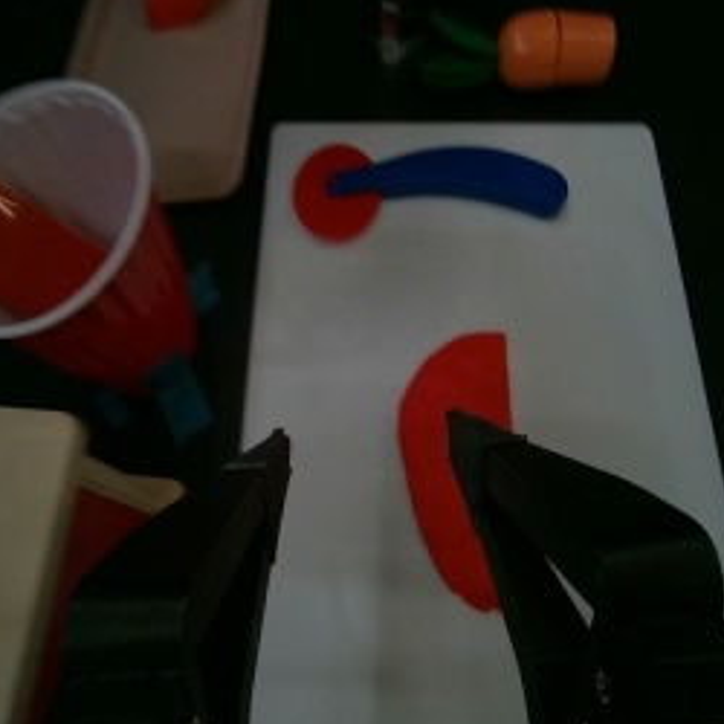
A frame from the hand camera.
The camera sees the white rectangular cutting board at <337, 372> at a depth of 11 in.
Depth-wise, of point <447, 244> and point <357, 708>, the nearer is point <357, 708>.
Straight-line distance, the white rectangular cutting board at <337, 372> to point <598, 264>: 7 in.
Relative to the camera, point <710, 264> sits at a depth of 11 in.
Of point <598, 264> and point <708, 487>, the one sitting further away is point <598, 264>.
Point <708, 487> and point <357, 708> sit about 8 in from each other.
